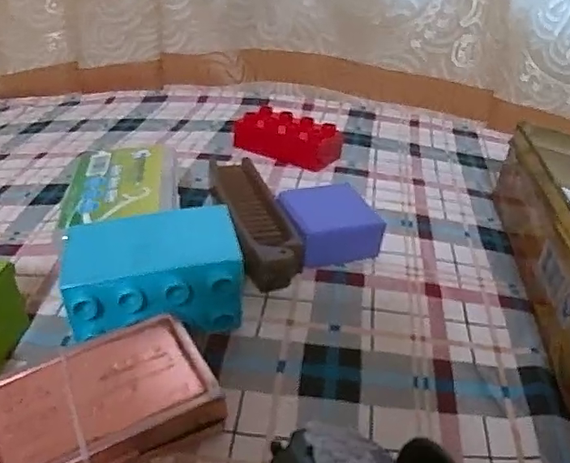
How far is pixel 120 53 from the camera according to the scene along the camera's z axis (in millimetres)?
406

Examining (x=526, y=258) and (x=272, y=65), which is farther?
(x=272, y=65)

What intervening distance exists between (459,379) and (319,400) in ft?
0.174

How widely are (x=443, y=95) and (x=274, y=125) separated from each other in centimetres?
17.1

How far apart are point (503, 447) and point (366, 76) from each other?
339 mm

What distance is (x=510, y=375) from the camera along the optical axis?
0.168m

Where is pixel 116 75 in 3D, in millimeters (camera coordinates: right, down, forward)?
(-152, -147, 417)

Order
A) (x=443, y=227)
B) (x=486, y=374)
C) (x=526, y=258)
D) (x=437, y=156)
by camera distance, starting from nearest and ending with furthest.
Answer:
(x=486, y=374), (x=526, y=258), (x=443, y=227), (x=437, y=156)

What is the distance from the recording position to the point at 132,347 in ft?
0.482

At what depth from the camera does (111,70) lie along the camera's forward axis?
16.37 inches

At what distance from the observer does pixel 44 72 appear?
0.425 meters

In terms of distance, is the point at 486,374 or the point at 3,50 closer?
the point at 486,374

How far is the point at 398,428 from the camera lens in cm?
14.6

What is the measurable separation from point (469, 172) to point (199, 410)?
0.261 meters

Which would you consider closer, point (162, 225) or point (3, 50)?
point (162, 225)

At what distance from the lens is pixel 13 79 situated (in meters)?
0.428

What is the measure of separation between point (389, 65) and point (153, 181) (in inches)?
10.11

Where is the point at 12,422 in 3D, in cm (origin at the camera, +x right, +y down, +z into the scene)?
(-8.2, 4.8, 12.2)

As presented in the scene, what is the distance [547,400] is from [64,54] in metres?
0.465

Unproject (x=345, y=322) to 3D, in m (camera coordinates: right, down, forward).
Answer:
(0.023, 0.035, 0.187)

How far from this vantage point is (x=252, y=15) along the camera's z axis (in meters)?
0.402

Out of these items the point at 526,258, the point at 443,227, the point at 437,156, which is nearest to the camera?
the point at 526,258

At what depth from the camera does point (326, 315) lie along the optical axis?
19.0 centimetres
